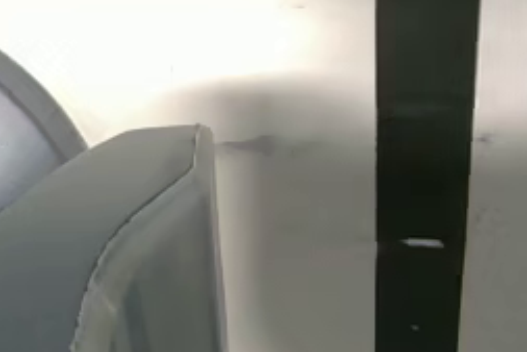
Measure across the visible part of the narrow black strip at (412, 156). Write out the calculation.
True size ≈ 1.9 cm
Edges: (378, 155), (470, 160)
Size in the image = sqrt((470 - 378)^2 + (160 - 155)^2) = 92 px
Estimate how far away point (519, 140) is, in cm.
17.0
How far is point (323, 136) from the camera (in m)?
0.18
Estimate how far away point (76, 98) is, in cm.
18.7
